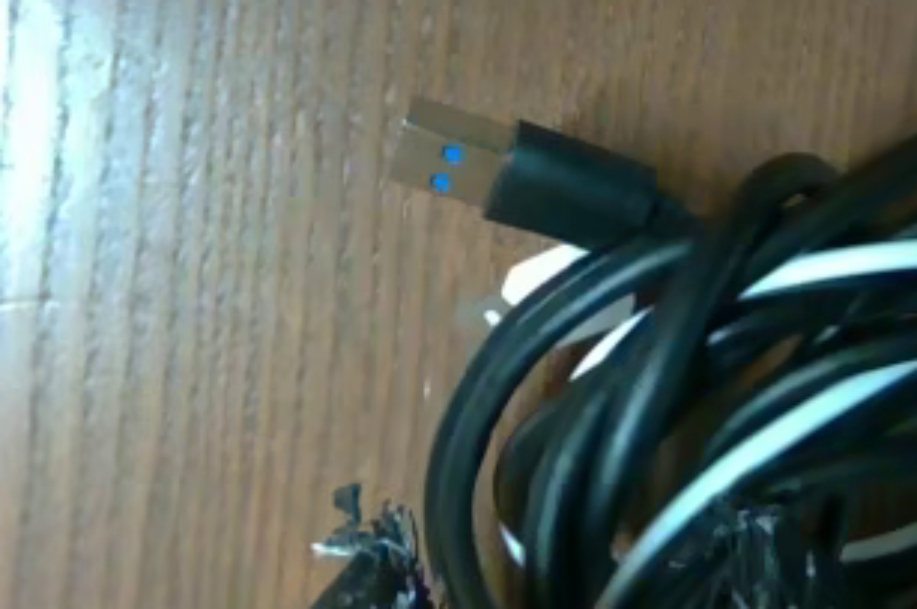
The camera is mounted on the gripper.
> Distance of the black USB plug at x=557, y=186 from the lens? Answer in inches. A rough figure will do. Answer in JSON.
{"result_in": 5}
